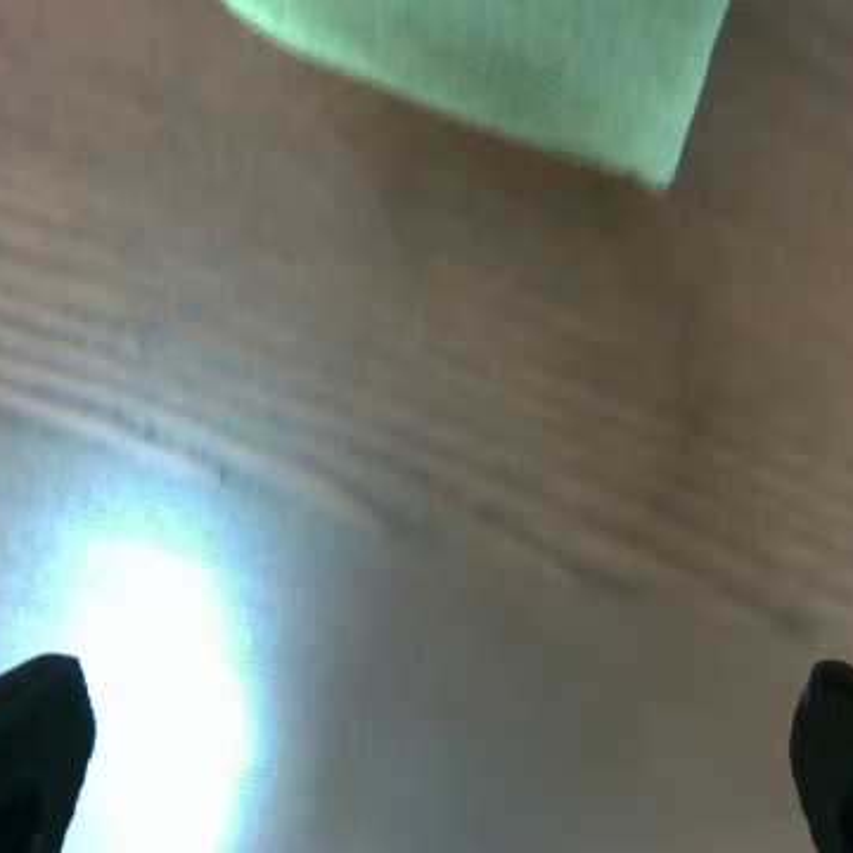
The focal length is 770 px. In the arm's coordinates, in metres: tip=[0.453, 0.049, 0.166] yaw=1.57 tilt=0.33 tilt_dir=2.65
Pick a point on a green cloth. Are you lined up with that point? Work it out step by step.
Green cloth: pixel (567, 72)
Going straight down, the gripper lands at: (350, 444)
Error right in the picture ≈ 0.071 m
Error up in the picture ≈ 0.122 m
Picture right, in the arm's axes = (cos(yaw), sin(yaw)) = (cos(1.57), sin(1.57)) = (0.001, 1.000)
Picture up, in the arm's axes = (-sin(yaw), cos(yaw)) = (-1.000, 0.001)
Move = error right · picture right + error up · picture up = 0.071 · (0.001, 1.000) + 0.122 · (-1.000, 0.001) = (-0.122, 0.071) m
New position = tip + move = (0.453, 0.049) + (-0.122, 0.071) = (0.331, 0.120) m
Distance to move = √((-0.122)² + 0.071²) = 0.141 m
Lined up (within 0.02 m)? 0.141 ≥ 0.02, so no
